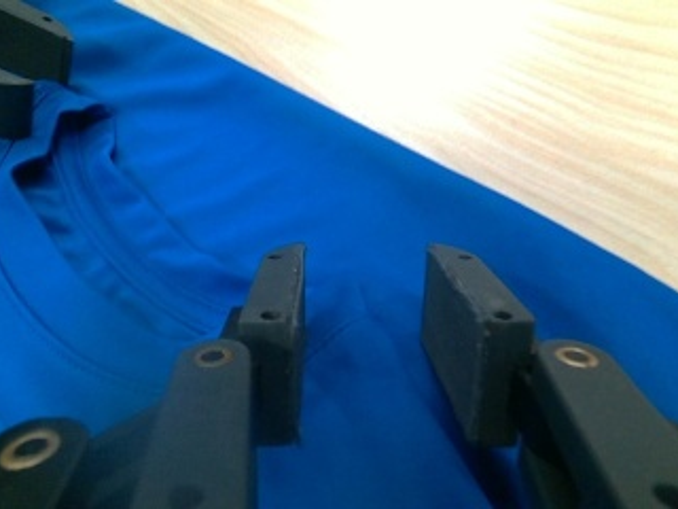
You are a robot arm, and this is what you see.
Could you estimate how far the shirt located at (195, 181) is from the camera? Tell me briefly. I'd say 156 millimeters.
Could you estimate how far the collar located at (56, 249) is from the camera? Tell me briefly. About 129 millimeters.
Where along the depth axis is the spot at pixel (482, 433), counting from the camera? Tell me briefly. Close to 76 millimeters.
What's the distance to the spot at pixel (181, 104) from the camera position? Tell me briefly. The spot at pixel (181, 104) sits about 171 millimeters away.
